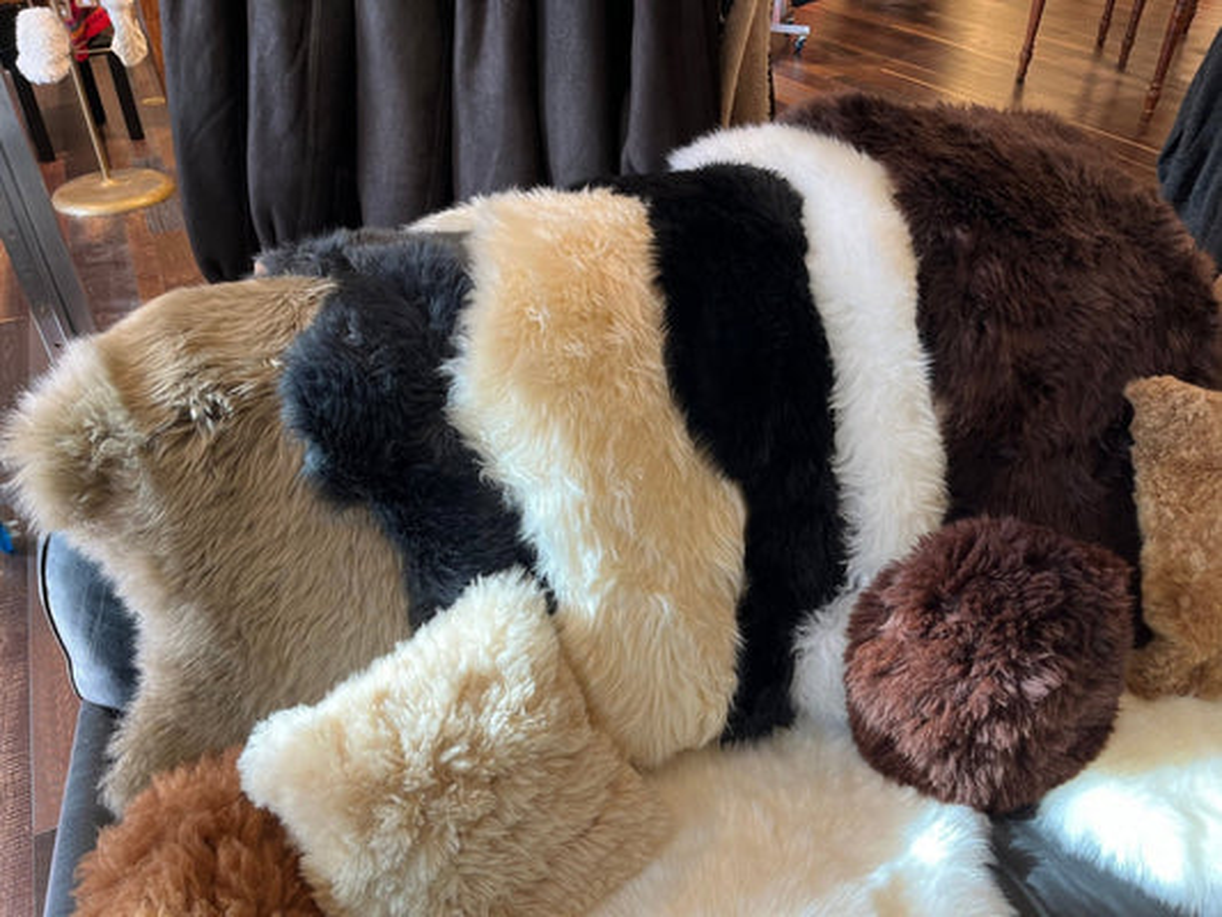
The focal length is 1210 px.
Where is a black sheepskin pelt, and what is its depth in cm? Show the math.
Position in the image: (755, 400)
Edges: (718, 166), (792, 716)
Apparent size = sqrt((792 - 718)**2 + (716 - 166)**2) = 555 px
Actual size ~ 69.0 cm
Distance = focal length * actual size / apparent size = 1210 * 69.0 / 555 = 150.4 cm
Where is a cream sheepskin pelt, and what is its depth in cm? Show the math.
Position in the image: (604, 461)
Edges: (526, 196), (686, 746)
Apparent size = sqrt((686 - 526)**2 + (746 - 196)**2) = 573 px
Actual size ~ 68.0 cm
Distance = focal length * actual size / apparent size = 1210 * 68.0 / 573 = 143.6 cm
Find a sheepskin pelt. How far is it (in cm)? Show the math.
Position in the image: (395, 409)
Edges: (345, 234), (450, 601)
Apparent size = sqrt((450 - 345)**2 + (601 - 234)**2) = 382 px
Actual size ~ 44.3 cm
Distance = focal length * actual size / apparent size = 1210 * 44.3 / 382 = 140.3 cm
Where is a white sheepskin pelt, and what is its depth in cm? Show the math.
Position in the image: (863, 372)
Edges: (831, 138), (844, 716)
Apparent size = sqrt((844 - 831)**2 + (716 - 138)**2) = 578 px
Actual size ~ 72.9 cm
Distance = focal length * actual size / apparent size = 1210 * 72.9 / 578 = 152.6 cm
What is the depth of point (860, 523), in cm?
153.6
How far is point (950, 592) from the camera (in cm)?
143.8
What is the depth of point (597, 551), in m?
1.410
